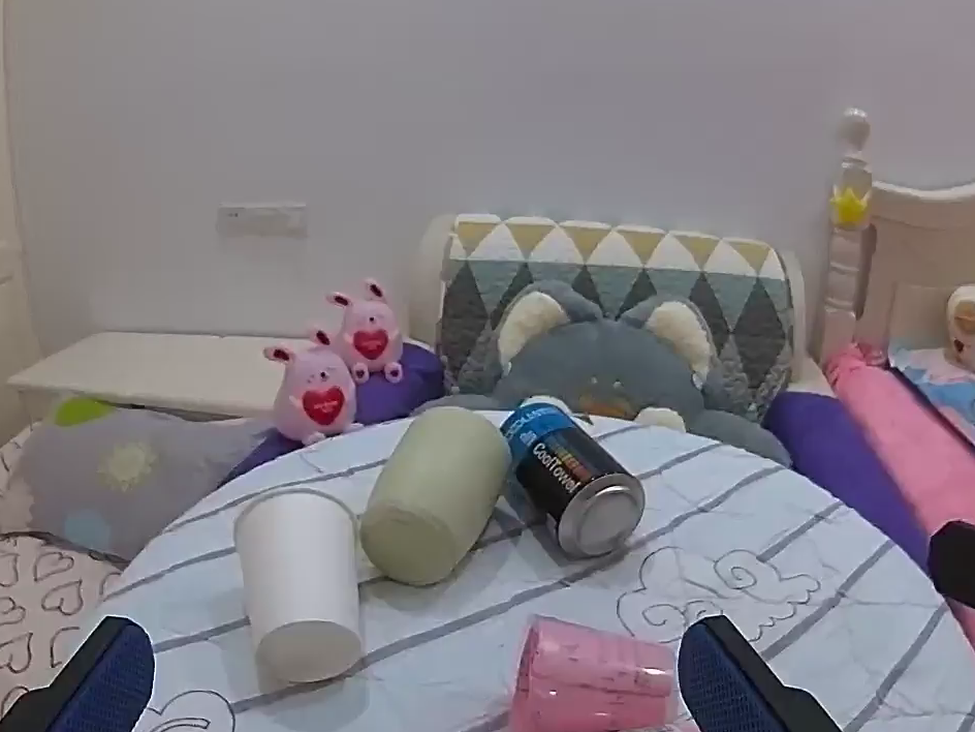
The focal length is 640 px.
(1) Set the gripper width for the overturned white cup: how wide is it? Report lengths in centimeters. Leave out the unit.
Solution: 6.2
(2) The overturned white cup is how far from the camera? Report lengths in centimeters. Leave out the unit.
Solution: 30.2
